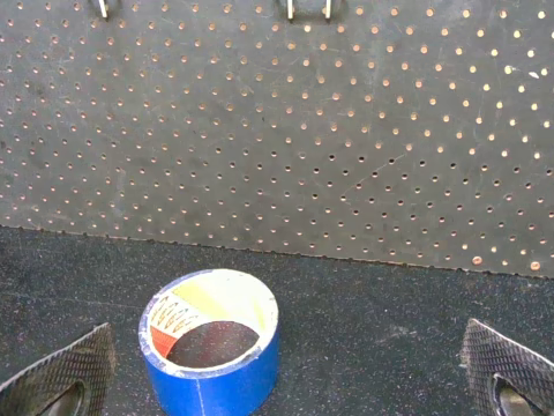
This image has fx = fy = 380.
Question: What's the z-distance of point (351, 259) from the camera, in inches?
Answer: 14.6

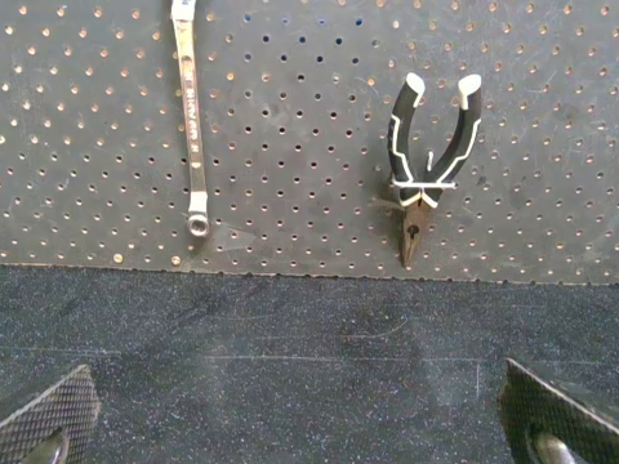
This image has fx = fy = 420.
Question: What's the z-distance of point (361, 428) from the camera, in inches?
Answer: 9.9

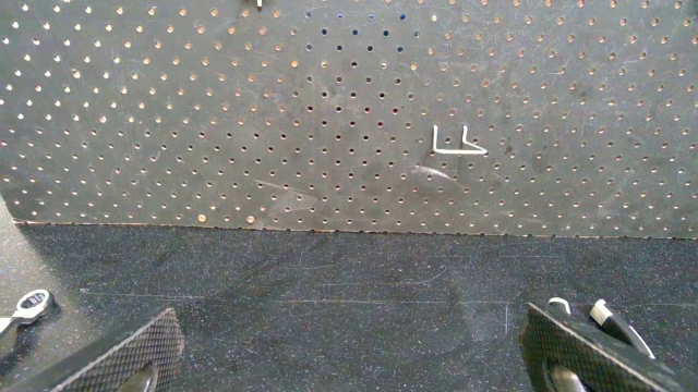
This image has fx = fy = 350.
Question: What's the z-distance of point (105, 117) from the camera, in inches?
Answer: 12.9

